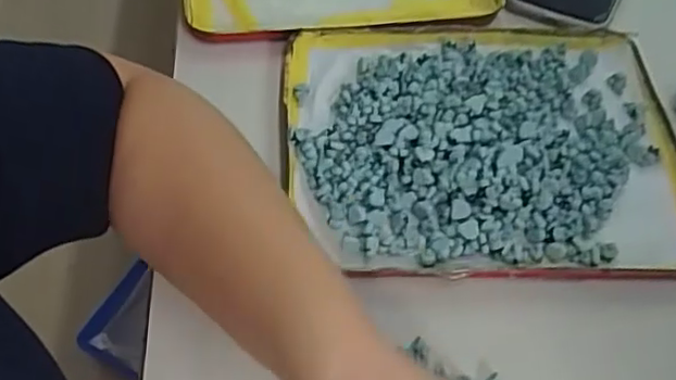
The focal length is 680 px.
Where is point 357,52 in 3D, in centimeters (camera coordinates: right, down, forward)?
(1.1, -10.0, 50.6)

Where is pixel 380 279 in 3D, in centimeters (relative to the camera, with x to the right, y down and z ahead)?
(2.3, 5.2, 38.8)

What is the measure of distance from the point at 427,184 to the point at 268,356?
17.9 cm

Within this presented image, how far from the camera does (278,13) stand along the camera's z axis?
1.805ft

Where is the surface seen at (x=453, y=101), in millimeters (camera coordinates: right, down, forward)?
(74, -58, 466)

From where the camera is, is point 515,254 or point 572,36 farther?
point 572,36

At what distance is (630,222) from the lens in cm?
42.8

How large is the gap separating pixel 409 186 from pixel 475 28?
162 mm

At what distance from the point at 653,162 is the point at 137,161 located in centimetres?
32.9

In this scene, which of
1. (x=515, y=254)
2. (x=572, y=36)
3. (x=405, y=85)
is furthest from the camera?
(x=572, y=36)

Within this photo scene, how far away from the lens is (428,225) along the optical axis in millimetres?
414

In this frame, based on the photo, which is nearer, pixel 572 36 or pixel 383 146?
pixel 383 146

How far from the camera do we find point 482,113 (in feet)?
1.506

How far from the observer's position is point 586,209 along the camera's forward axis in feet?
1.394

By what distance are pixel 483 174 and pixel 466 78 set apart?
9.3cm

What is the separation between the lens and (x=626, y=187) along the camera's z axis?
447 millimetres

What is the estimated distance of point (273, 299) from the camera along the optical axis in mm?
269

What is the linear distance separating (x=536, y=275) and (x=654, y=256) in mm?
71

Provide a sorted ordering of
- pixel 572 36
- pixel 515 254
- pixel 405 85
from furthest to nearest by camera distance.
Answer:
pixel 572 36 > pixel 405 85 > pixel 515 254

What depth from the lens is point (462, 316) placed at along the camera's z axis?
1.264ft

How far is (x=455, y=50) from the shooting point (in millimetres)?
505

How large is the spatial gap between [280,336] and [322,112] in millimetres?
228

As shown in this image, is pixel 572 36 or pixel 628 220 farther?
pixel 572 36
